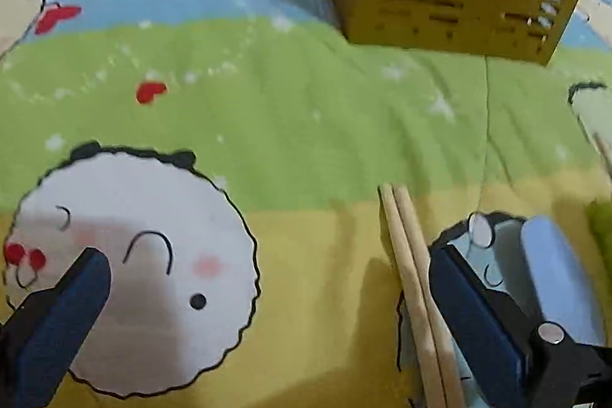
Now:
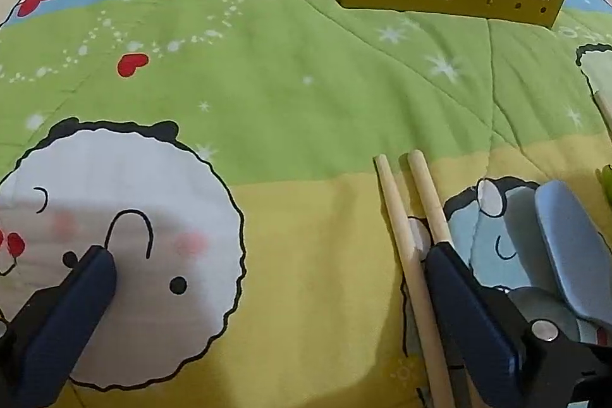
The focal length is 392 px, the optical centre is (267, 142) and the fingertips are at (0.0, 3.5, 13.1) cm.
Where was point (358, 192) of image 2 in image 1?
[360, 222]
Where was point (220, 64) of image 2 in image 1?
[235, 97]
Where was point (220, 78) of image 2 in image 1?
[235, 110]
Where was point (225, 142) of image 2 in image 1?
[239, 172]
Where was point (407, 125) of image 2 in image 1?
[406, 160]
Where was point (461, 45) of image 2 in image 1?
[459, 84]
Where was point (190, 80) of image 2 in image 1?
[207, 111]
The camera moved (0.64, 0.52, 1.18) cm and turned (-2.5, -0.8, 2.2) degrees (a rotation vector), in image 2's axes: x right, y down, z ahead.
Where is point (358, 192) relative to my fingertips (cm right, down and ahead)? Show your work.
Same point in image 1: (360, 222)
Lens distortion: small
Corrected for the turn = (360, 222) rotated by (2.5, 0.8, -2.2) degrees = (368, 201)
Parallax in x = 368 - 358 = 10 px
Pixels from centre = 368 - 267 = 101 px
Depth = (focal length * move right - pixels from centre * move ahead) / parallax = (392 * 0.64 - 101 * 1.18) / 10 = (250.88 - 119.18) / 10 = 131.7 / 10 = 13.2 cm
Right of the camera = (x - centre x) * depth / focal length = (358 - 267) * 13.2 / 392 = 3.1 cm
Down from the camera = (y - centre y) * depth / focal length = (192 - 142) * 13.2 / 392 = 1.7 cm
From the fingertips = (right, down, depth) - fingertips = (3.1, 1.7, 13.2) - (0.0, 3.5, 13.1) = (3.1, -1.8, 0.1) cm
Would closing now pinch that exact spot? maybe
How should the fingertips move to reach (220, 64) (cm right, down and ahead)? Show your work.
Same point in image 1: (235, 97)
Lens distortion: small
Corrected for the turn = (235, 97) rotated by (2.5, 0.8, -2.2) degrees = (238, 81)
Parallax in x = 238 - 220 = 18 px
Pixels from centre = 238 - 267 = -29 px
Depth = (focal length * move right - pixels from centre * move ahead) / parallax = (392 * 0.64 - (-29) * 1.18) / 18 = (250.88 - (-34.22)) / 18 = 285.1 / 18 = 15.8 cm
Right of the camera = (x - centre x) * depth / focal length = (220 - 267) * 15.8 / 392 = -1.9 cm
Down from the camera = (y - centre y) * depth / focal length = (64 - 142) * 15.8 / 392 = -3.1 cm
From the fingertips = (right, down, depth) - fingertips = (-1.9, -3.1, 15.8) - (0.0, 3.5, 13.1) = (-1.9, -6.6, 2.7) cm
Would closing now pinch that exact spot? no
